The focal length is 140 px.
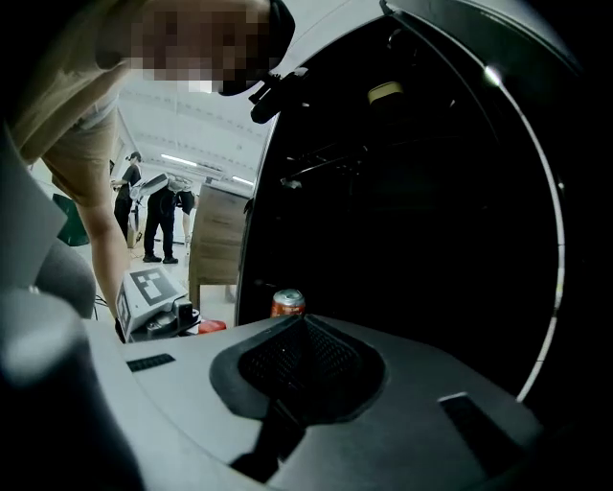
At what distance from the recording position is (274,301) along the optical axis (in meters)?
0.238

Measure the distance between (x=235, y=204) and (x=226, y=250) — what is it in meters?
0.263

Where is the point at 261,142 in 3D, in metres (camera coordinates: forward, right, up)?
(3.099, -1.114, 2.461)

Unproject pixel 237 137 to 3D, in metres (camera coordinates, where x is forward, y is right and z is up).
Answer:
(2.919, -1.697, 2.564)

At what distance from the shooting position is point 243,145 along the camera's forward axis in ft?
10.554

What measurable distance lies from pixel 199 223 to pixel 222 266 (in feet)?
0.845

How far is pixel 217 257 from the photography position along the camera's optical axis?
71.2 centimetres

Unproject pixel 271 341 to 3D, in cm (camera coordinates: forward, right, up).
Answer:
(7.5, -2.0, -6.0)

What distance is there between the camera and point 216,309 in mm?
816

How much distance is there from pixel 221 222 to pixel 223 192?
0.562 ft

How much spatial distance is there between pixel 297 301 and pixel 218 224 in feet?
2.251

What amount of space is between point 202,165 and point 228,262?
5.141 m

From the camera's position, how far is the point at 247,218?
10.03 inches

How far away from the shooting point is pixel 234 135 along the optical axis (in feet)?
9.364

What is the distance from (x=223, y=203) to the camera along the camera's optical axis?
721 millimetres

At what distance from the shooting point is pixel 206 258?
26.61 inches

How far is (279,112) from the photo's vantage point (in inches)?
10.37
